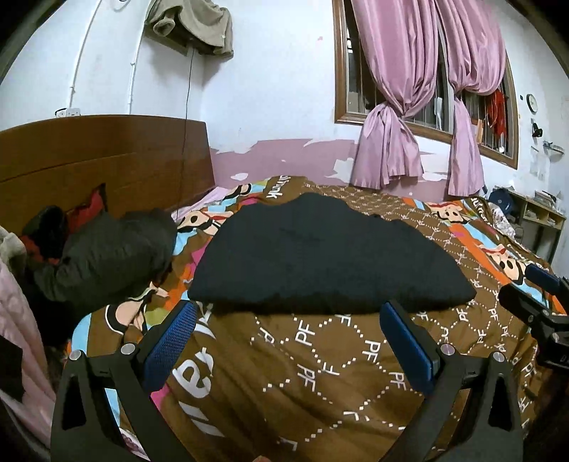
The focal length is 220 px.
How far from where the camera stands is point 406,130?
4.100 ft

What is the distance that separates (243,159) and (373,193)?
3.200 feet

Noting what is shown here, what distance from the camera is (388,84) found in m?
1.156

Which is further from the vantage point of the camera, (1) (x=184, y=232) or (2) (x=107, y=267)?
(1) (x=184, y=232)

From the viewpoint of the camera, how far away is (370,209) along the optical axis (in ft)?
3.458

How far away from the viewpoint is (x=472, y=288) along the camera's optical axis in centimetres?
33.4

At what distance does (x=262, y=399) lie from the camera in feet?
0.648

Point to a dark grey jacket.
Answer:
[106,256]

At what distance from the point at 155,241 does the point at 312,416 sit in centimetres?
50.7

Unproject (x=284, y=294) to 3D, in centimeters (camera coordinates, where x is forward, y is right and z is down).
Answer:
(29.0, -0.2, 7.3)

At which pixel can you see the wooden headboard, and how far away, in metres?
(106, 160), 0.615 metres

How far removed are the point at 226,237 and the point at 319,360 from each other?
23.5 cm

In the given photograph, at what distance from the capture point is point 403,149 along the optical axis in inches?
51.11

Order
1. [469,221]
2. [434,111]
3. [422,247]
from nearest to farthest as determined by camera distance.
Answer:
[422,247]
[469,221]
[434,111]

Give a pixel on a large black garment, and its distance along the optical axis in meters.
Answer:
[320,256], 0.318 meters

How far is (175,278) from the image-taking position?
0.495 m

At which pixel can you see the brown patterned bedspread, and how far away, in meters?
[320,373], 0.253 meters

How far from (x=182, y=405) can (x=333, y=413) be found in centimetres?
16.9

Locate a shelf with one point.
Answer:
[541,216]

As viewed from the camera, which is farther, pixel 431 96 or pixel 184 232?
pixel 431 96

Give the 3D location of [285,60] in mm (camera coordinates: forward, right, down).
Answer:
(1246, -7, -1346)

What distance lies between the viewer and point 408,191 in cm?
146.3
